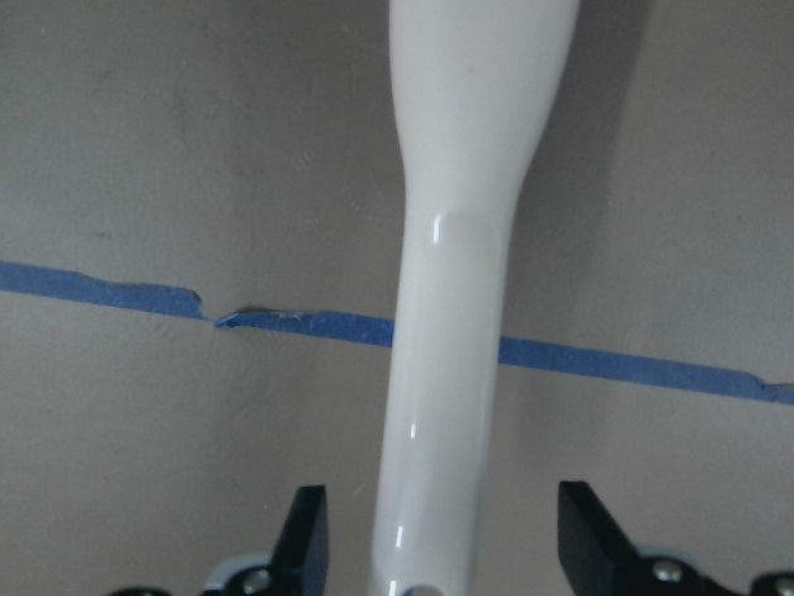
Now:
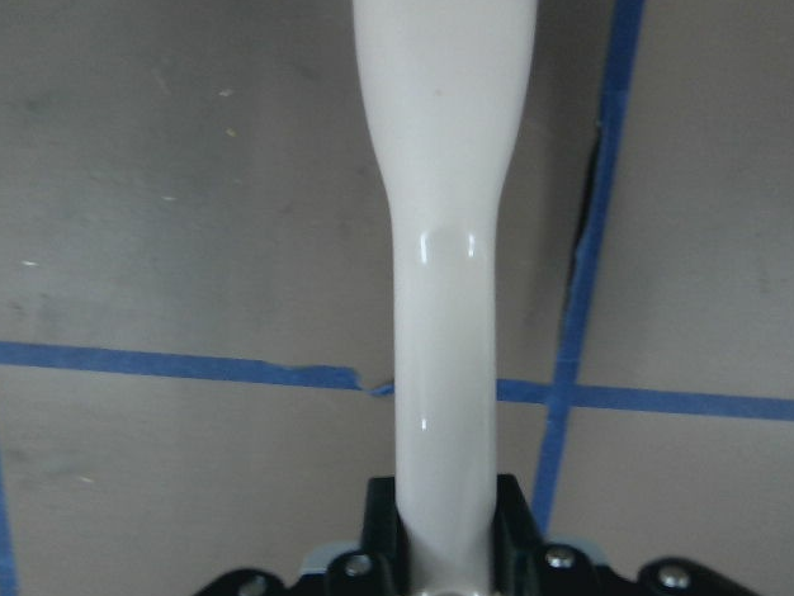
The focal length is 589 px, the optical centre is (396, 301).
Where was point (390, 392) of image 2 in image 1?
[238, 324]
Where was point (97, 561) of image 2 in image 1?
out of view
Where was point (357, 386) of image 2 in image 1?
[198, 313]
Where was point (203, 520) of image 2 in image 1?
[10, 467]
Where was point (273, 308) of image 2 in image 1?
[91, 204]
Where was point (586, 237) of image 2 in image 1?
hidden
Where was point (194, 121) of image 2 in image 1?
out of view
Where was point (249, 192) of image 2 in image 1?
[57, 44]
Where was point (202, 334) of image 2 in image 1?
[1, 230]
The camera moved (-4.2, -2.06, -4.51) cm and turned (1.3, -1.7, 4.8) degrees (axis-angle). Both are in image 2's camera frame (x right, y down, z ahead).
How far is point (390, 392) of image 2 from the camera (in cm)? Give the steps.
In image 1: (238, 324)
Lens distortion: small
Without the rotation = (238, 324) rotated by (-1.3, 1.7, -4.8) degrees = (259, 350)
Disparity in x = 259 - 390 = -131 px
Pixels from centre = 259 - 396 = -137 px
Depth = (focal length * move right - pixels from centre * move ahead) / disparity = (589 * (-4.2) - (-137) * (-4.51)) / (-131) = (-2473.8 - 617.87) / (-131) = -3091.67 / (-131) = 23.6 cm
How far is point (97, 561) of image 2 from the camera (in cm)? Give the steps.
In image 1: out of view, so can't triangulate
Depth ≈ 26.4 cm
